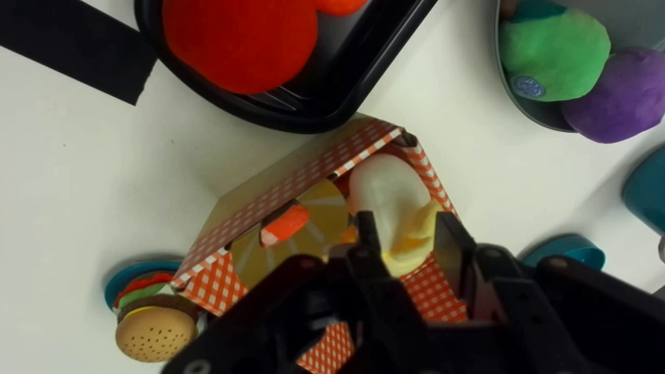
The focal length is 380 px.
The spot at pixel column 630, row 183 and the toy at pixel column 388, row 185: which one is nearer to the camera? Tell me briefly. The toy at pixel column 388, row 185 is in front.
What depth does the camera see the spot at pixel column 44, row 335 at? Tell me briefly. 37.6 cm from the camera.
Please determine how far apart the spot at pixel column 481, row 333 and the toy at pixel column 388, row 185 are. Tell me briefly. About 12.2 cm apart.
